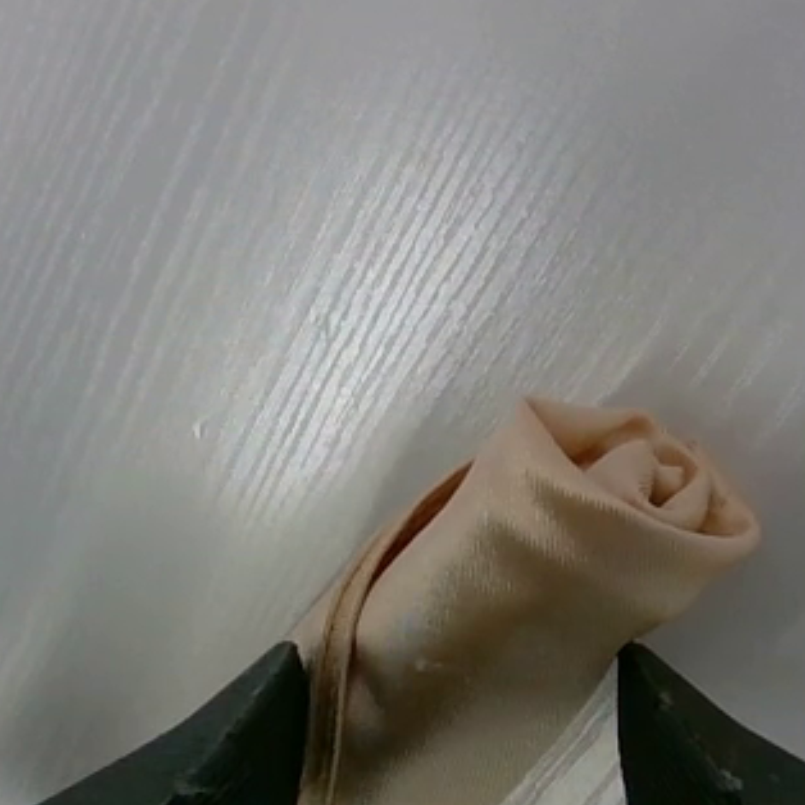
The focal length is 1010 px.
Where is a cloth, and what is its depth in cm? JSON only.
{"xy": [483, 614], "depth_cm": 13.4}
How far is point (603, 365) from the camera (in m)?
0.141
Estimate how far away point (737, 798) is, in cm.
8.7
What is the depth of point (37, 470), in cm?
18.2
